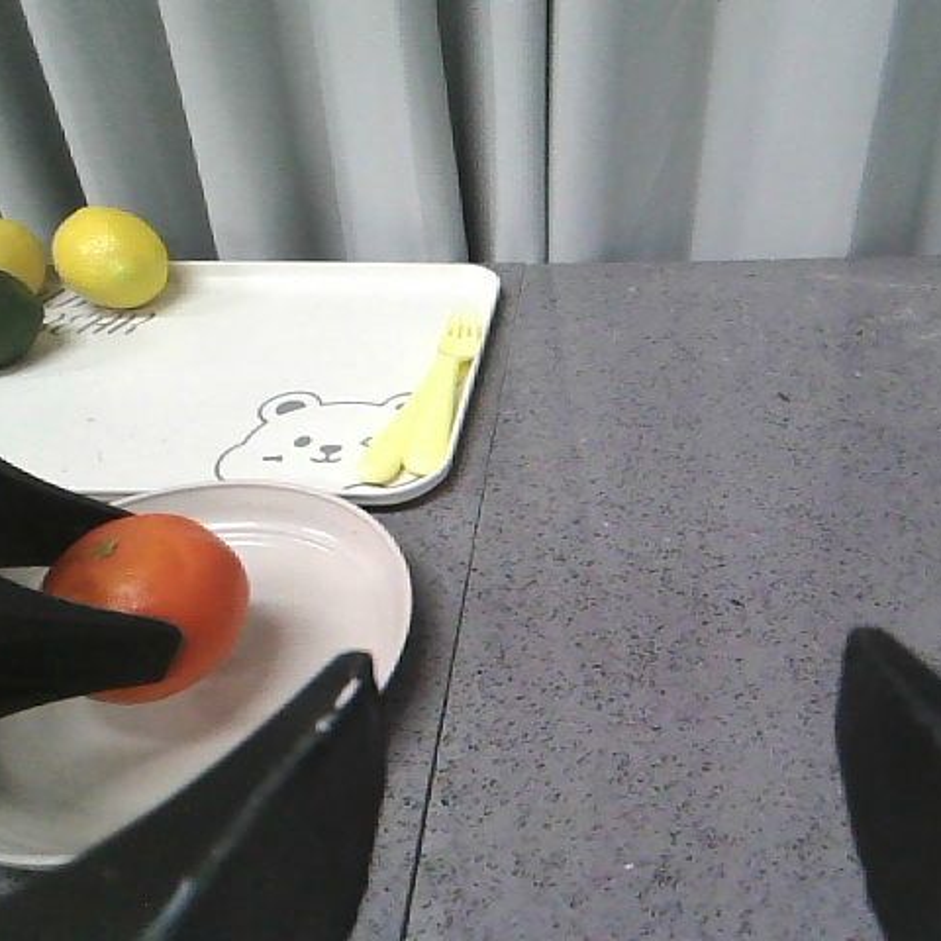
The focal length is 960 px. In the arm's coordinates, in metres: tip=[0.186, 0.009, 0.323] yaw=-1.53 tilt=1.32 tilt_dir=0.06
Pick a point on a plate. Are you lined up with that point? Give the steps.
Plate: at (73, 769)
Going straight down, the gripper lands: below the image
Error right in the image ~ -0.220 m
Error up in the image ~ 0.155 m
Image right, in the arm's axes = (cos(yaw), sin(yaw)) = (cos(-1.53), sin(-1.53)) = (0.041, -0.999)
Image up, in the arm's axes = (-sin(yaw), cos(yaw)) = (0.999, 0.041)
Move = error right * image right + error up * image up = -0.220 * (0.041, -0.999) + 0.155 * (0.999, 0.041) = (0.146, 0.226) m
Target = tip + move = (0.186, 0.009) + (0.146, 0.226) = (0.332, 0.235) m
Distance to move = sqrt(0.146**2 + 0.226**2) = 0.269 m
Lined up (within 0.02 m)? 0.269 >= 0.02, so no
